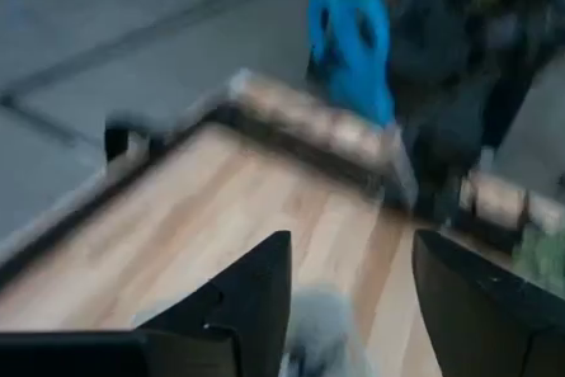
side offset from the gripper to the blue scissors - 0.012 m to the right.
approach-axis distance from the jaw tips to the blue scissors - 0.129 m.
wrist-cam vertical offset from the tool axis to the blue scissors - 0.044 m up.
